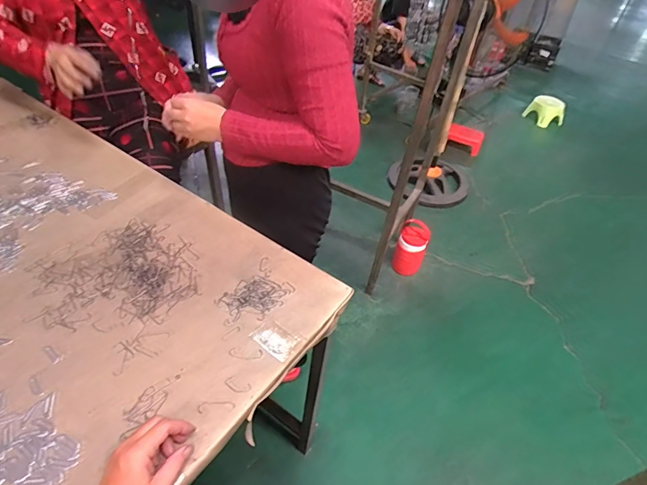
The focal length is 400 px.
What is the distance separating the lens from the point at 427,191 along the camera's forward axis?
242.3 centimetres

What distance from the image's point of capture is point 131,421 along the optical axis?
20.27 inches

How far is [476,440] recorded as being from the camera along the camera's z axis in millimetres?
1319

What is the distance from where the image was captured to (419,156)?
178.4 cm

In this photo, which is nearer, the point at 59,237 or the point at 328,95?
the point at 328,95

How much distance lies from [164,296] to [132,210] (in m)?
0.259

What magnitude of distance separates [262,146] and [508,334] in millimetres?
1451

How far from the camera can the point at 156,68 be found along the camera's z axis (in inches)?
48.73

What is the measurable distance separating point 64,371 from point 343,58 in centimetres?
60.5

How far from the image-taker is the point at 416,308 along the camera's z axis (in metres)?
1.694

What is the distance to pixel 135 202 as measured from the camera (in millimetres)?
835

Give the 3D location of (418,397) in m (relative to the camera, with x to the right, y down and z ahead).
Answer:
(0.347, 0.569, 1.468)

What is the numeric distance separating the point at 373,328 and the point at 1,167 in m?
1.299

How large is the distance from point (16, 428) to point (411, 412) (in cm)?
120.7

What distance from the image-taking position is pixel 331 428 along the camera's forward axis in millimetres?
1373

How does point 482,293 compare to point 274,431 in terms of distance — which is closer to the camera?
point 274,431

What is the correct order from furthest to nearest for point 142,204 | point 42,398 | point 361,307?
1. point 361,307
2. point 142,204
3. point 42,398

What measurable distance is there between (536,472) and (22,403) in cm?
134.9

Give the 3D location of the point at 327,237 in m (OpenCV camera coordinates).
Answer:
(0.018, -0.024, 2.040)

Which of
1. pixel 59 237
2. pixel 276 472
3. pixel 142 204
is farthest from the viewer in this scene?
pixel 276 472

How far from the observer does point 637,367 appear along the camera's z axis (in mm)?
1587

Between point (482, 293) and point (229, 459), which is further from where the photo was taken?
point (482, 293)

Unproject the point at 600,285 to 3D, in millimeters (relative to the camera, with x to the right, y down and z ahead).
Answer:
(1339, 206, 1938)
